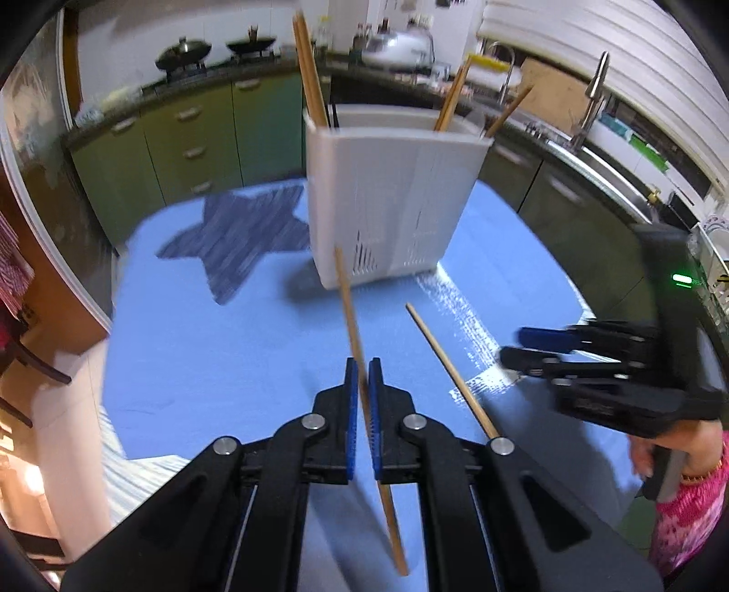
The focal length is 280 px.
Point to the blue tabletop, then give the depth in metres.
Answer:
[205, 355], 0.216 metres

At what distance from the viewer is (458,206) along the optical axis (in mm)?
231

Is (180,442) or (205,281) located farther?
(205,281)

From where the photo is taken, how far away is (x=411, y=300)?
27.6 centimetres

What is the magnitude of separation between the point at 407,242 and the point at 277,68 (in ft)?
4.725

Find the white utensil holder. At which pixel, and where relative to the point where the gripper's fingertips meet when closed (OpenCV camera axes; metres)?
(387, 201), offset (0.020, -0.109, 0.073)

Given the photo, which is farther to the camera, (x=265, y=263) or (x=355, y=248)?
(x=265, y=263)

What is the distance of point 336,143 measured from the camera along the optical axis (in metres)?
0.151

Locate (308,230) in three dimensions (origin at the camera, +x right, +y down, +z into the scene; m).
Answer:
(-0.064, -0.082, 0.324)

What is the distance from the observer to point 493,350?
9.84 inches

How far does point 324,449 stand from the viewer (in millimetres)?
69

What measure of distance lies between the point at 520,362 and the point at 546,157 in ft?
2.176

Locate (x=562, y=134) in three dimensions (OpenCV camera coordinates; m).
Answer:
(0.795, -0.655, 0.751)

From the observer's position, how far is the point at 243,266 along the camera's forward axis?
0.923ft

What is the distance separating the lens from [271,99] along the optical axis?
3.765 ft

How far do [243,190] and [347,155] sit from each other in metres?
0.279

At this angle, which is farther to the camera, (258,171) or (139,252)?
(258,171)

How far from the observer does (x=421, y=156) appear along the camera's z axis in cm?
17.5

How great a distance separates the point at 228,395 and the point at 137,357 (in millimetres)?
110
